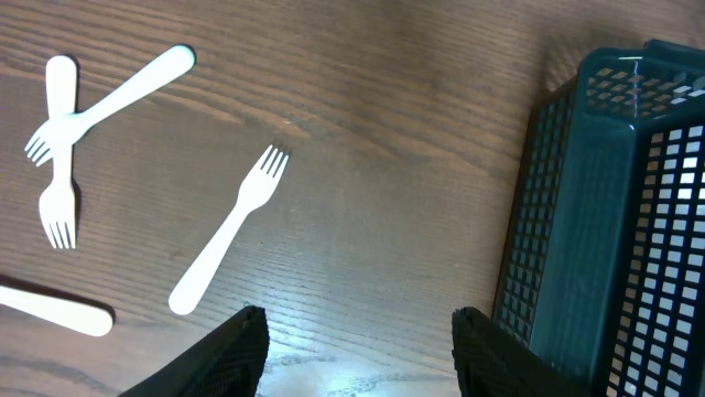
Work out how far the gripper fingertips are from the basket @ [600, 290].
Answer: 0.319m
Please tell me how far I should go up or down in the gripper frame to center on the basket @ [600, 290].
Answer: down by 0.142m
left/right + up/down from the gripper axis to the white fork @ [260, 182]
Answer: left by 0.080m / down by 0.049m
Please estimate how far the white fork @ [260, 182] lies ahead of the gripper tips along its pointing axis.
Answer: 0.209m
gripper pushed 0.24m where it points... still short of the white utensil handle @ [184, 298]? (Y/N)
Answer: N
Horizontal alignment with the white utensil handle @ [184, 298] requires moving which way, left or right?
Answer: left
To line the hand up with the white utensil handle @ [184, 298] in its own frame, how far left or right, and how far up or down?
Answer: left by 0.144m / down by 0.135m
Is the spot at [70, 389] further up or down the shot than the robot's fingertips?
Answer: down
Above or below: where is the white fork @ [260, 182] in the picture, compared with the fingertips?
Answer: above
